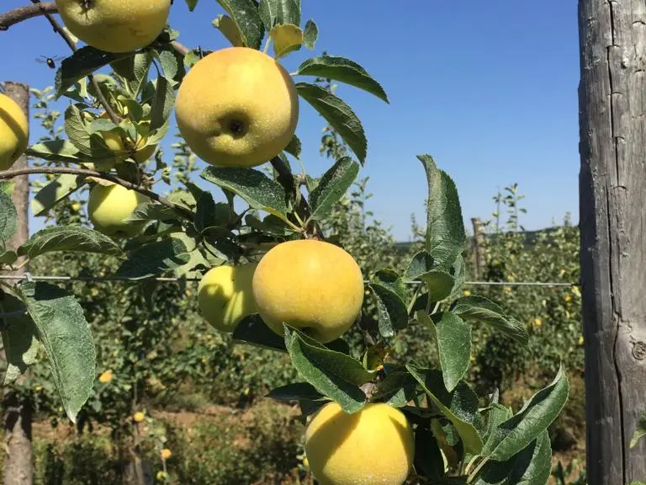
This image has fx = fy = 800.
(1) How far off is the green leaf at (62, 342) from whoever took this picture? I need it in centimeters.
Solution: Around 49.6 centimeters.
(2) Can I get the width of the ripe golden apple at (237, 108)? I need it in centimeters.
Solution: Around 7.4 centimeters.
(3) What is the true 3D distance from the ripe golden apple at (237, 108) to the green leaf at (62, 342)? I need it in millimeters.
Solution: Around 180 millimeters.
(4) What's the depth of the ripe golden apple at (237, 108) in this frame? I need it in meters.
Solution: Around 0.474 meters.
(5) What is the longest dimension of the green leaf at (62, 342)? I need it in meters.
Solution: Around 0.087 meters.
